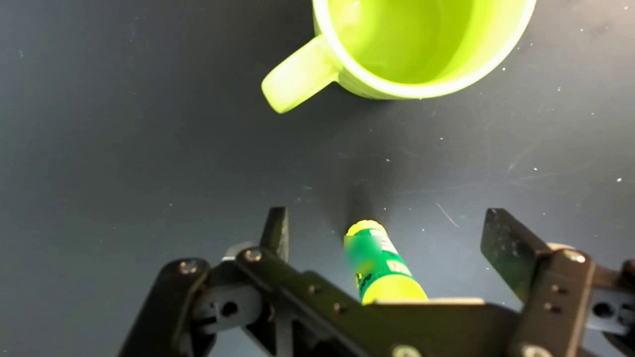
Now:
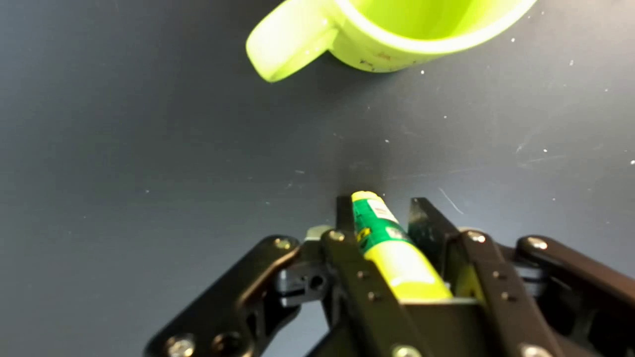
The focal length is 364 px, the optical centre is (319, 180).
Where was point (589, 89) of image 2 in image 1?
[575, 113]
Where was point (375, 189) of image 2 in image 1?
[378, 205]
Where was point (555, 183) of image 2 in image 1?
[546, 199]
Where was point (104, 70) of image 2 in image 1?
[136, 98]
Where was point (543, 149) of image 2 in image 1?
[534, 168]
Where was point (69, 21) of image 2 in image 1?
[106, 55]
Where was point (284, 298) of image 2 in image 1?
on the gripper
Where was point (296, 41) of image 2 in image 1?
[305, 83]
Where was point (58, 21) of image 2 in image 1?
[97, 55]
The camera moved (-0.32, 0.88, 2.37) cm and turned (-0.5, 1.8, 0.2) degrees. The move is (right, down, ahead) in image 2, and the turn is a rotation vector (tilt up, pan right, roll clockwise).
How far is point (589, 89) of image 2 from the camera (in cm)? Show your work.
Match in image 1: (575, 113)
Lens distortion: small
Without the rotation = (575, 113) rotated by (0.5, -1.8, -0.2) degrees = (558, 110)
Parallax in x = 558 - 589 = -31 px
Pixels from centre = 558 - 319 = 239 px
Depth = (focal length × move right - pixels from centre × move ahead) / parallax = (364 × (-0.32) - 239 × 2.37) / (-31) = (-116.48 - 566.43) / (-31) = -682.91 / (-31) = 22.0 cm
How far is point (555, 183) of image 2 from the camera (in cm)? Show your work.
Match in image 1: (546, 199)
Lens distortion: small
Without the rotation = (546, 199) rotated by (0.5, -1.8, -0.2) degrees = (530, 195)
Parallax in x = 530 - 555 = -25 px
Pixels from centre = 530 - 319 = 211 px
Depth = (focal length × move right - pixels from centre × move ahead) / parallax = (364 × (-0.32) - 211 × 2.37) / (-25) = (-116.48 - 500.07) / (-25) = -616.55 / (-25) = 24.7 cm
